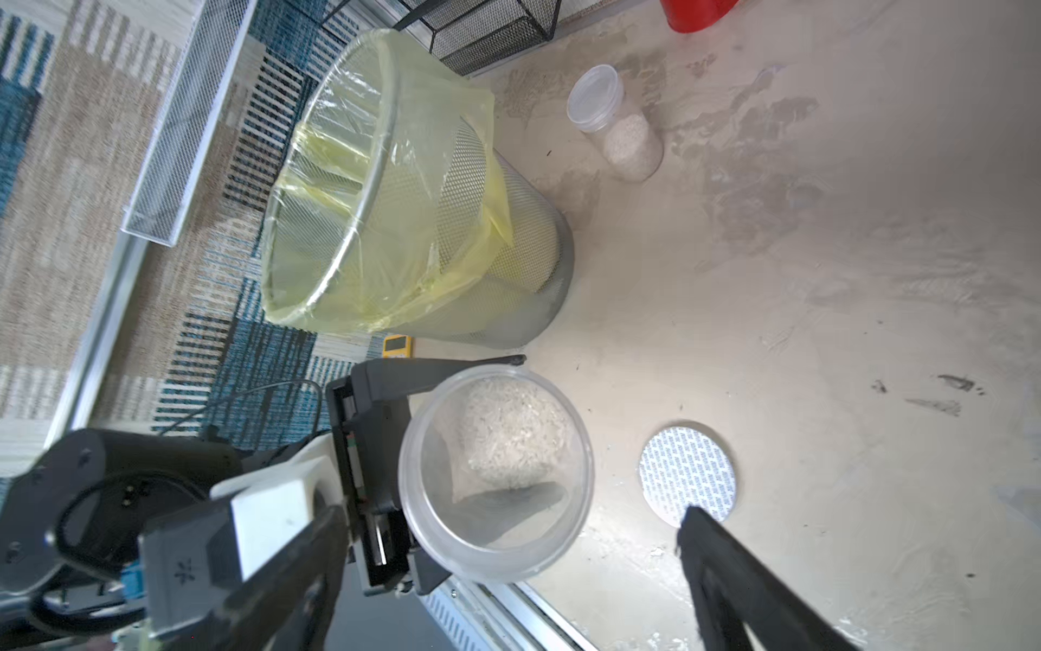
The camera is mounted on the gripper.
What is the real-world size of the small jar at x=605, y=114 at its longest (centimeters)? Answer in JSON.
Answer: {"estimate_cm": 12.4}
